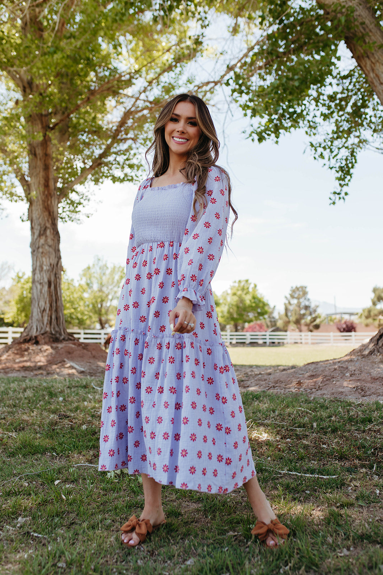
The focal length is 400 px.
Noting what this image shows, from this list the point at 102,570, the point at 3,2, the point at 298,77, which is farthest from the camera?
the point at 3,2

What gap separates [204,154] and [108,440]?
1.49 metres

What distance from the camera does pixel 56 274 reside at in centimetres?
910

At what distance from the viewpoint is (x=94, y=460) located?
2938 mm

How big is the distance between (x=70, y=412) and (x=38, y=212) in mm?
6425

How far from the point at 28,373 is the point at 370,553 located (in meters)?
6.25

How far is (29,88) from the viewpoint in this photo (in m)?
8.82

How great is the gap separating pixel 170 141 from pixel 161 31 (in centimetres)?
542

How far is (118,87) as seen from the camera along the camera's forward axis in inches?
352

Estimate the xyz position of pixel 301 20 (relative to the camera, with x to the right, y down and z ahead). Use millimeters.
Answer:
(1488, -3599, 5438)

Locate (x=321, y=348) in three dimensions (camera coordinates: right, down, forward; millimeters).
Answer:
(7281, 3380, 22500)

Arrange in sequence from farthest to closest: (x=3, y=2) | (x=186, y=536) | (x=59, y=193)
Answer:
(x=59, y=193) > (x=3, y=2) > (x=186, y=536)

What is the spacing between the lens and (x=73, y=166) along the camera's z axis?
32.8 feet

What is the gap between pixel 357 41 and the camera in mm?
5129

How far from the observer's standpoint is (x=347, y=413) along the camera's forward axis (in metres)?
3.33

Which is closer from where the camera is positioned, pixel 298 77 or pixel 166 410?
pixel 166 410

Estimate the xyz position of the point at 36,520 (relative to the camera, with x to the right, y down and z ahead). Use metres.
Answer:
(-0.79, 1.19, 2.06)

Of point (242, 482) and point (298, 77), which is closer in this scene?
point (242, 482)

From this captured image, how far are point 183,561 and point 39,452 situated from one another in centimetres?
181

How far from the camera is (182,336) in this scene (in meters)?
1.79

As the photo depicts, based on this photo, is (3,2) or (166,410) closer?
(166,410)

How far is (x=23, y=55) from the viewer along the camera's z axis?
7.44 meters

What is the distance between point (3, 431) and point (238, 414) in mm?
2566
